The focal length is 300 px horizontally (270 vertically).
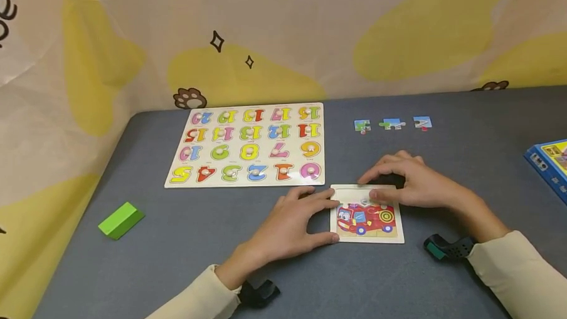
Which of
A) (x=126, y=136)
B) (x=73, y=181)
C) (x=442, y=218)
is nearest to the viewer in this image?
(x=442, y=218)

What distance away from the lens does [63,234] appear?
1.735 ft

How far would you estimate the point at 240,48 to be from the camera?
546 millimetres

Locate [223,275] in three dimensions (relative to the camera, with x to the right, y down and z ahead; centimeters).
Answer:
(-7.3, 15.8, 36.7)

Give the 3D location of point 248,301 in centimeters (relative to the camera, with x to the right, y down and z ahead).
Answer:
(-4.8, 22.0, 41.3)

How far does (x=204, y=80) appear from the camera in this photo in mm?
625

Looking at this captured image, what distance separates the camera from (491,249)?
350 millimetres

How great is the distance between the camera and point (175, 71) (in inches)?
24.08

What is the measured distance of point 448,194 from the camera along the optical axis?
39.2cm

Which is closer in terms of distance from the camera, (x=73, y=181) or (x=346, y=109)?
(x=73, y=181)

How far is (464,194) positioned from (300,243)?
23.0cm

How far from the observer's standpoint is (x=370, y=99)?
63.0 centimetres

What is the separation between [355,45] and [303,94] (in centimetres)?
15.7

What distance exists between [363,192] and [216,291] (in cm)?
28.1

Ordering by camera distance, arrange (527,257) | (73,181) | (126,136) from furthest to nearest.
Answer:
(126,136) → (73,181) → (527,257)

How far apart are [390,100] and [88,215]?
2.109 feet

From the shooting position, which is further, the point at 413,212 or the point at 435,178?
the point at 413,212

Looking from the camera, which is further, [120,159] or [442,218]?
[120,159]

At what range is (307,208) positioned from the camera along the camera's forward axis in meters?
0.428

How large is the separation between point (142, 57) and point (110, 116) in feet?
0.464

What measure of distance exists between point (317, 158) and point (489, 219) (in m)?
0.285

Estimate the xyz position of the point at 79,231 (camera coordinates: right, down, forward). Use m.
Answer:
(-0.363, 0.142, 0.540)

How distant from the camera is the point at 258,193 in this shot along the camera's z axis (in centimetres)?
52.7
